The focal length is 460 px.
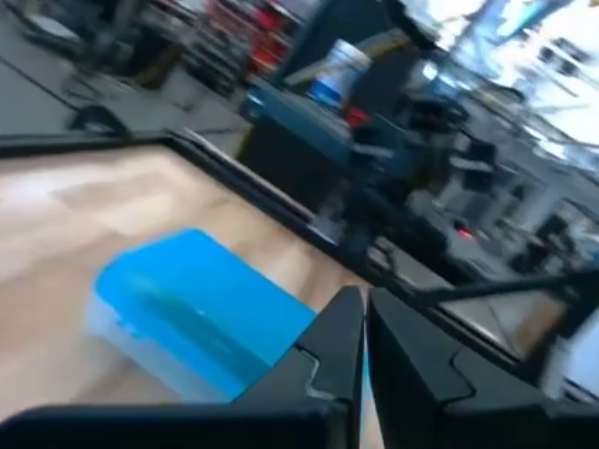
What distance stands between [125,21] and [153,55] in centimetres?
28.7

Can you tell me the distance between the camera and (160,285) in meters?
0.308

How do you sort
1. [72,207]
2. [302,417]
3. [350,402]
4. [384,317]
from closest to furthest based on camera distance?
[302,417] → [350,402] → [384,317] → [72,207]

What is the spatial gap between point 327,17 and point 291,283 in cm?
90.9

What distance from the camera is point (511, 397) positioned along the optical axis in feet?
0.185

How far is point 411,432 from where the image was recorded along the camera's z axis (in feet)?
0.226

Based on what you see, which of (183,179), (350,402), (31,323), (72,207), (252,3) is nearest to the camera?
(350,402)

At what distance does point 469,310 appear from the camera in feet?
2.472

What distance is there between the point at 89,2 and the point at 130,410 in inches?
154.51

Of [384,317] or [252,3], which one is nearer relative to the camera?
[384,317]

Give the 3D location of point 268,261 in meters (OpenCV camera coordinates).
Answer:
(-0.037, 0.045, 0.560)

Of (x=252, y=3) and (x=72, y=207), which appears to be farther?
(x=252, y=3)

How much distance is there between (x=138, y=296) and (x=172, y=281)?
0.024 meters

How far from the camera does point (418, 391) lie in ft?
0.212

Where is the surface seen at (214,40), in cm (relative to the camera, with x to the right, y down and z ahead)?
(-67.6, -147.5, 370.7)

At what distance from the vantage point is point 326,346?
7.4 cm

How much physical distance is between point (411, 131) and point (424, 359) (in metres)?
0.539

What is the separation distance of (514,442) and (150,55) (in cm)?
383.1

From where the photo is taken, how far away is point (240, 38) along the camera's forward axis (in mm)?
3664

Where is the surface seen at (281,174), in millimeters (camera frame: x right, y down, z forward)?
(-30, -85, 791)

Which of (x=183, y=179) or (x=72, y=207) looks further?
(x=183, y=179)

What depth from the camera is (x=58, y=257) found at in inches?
14.24

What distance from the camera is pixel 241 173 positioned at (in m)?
0.735
